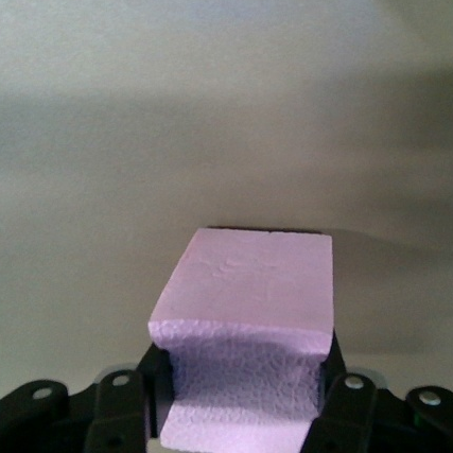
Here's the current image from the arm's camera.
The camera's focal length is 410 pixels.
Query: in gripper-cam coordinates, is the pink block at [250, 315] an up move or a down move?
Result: up
